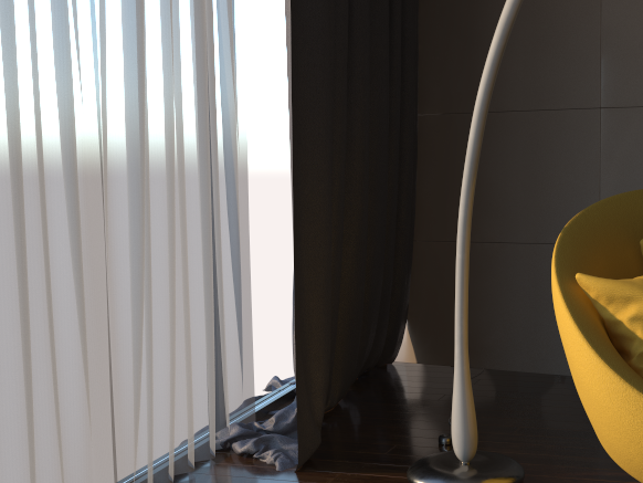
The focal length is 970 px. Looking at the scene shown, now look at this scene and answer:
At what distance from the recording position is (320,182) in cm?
371

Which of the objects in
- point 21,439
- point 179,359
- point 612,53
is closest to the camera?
point 21,439

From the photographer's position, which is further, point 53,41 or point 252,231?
point 252,231

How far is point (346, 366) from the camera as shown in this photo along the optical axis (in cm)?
438

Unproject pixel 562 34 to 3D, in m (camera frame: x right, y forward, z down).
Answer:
(1.23, 4.89, -1.06)

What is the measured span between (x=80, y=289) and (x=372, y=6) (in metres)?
2.27

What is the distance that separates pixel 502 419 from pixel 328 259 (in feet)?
3.57

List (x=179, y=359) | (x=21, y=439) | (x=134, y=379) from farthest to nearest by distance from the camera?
(x=179, y=359), (x=134, y=379), (x=21, y=439)

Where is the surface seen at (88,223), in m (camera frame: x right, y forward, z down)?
(-0.66, 2.96, -0.05)

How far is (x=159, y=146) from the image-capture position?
11.0 ft

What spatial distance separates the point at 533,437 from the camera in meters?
3.81

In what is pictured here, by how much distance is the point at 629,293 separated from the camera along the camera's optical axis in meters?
2.80

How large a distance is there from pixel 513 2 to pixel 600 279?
0.85m

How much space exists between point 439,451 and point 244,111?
1564mm

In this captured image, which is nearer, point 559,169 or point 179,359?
point 179,359

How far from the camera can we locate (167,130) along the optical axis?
11.0 feet

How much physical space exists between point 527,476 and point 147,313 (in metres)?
1.39

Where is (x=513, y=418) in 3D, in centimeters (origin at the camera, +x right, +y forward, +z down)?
(83, 413, 77)

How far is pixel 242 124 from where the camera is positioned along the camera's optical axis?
403 centimetres

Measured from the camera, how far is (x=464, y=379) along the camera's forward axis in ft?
10.8

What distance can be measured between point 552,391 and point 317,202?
1.70 m

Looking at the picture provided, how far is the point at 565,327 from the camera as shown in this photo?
2.81 m

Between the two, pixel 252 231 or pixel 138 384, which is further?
pixel 252 231
